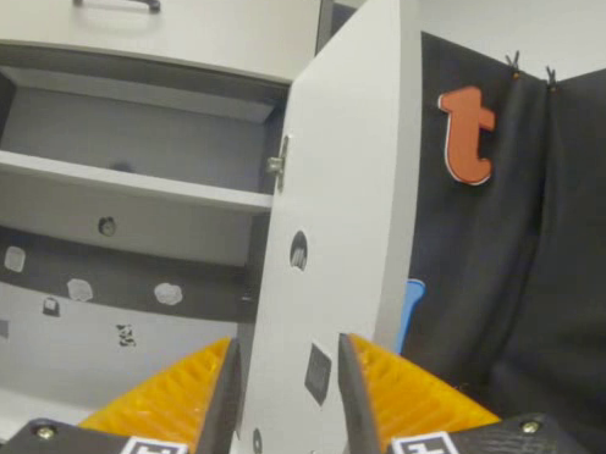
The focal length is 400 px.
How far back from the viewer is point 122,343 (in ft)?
2.082

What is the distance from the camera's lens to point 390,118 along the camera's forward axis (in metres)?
0.193

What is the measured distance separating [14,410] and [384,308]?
64.9 cm

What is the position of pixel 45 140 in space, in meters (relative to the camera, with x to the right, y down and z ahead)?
(-0.460, -0.160, 0.576)

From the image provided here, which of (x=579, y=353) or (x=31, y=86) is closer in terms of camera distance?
(x=31, y=86)

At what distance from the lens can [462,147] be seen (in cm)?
86.6

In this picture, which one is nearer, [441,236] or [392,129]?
[392,129]

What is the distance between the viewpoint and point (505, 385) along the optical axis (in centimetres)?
90.6

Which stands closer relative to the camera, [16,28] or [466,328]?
[16,28]

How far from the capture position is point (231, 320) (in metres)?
0.696

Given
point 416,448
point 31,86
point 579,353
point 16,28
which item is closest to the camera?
point 416,448

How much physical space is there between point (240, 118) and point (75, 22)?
1.221 ft

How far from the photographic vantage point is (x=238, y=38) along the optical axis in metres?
0.407

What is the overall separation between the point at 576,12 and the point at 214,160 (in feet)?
4.834

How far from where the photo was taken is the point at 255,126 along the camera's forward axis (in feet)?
2.280

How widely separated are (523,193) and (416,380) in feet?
3.198

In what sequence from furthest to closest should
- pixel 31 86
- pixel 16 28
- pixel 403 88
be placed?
1. pixel 31 86
2. pixel 16 28
3. pixel 403 88

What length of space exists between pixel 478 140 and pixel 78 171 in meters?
0.868

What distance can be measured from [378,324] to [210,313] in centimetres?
55.3

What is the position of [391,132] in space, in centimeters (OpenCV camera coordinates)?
(4.6, -5.4, 19.2)

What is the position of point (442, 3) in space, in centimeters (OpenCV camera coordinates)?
(81.3, -138.7, 175.7)

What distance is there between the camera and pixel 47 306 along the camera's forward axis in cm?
59.1

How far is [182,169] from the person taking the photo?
65.6cm
